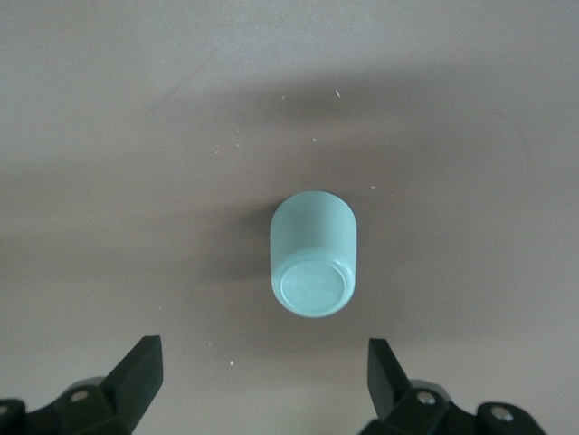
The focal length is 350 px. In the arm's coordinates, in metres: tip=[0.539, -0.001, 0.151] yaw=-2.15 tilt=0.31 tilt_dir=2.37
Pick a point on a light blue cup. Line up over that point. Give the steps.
Light blue cup: pixel (312, 240)
Where the gripper would land: (280, 265)
Gap right in the image: about 0.021 m
Gap up in the image: about 0.011 m
Image right, in the arm's axes = (cos(yaw), sin(yaw)) = (cos(-2.15), sin(-2.15)) = (-0.547, -0.837)
Image up, in the arm's axes = (-sin(yaw), cos(yaw)) = (0.837, -0.547)
Move = gap right * image right + gap up * image up = 0.021 * (-0.547, -0.837) + 0.011 * (0.837, -0.547) = (-0.002, -0.024) m
New position = tip + move = (0.539, -0.001) + (-0.002, -0.024) = (0.537, -0.025) m
Length of the move = sqrt((-0.002)^2 + (-0.024)^2) = 0.024 m
Lined up already (within 0.02 m)? 0.024 >= 0.02, so no
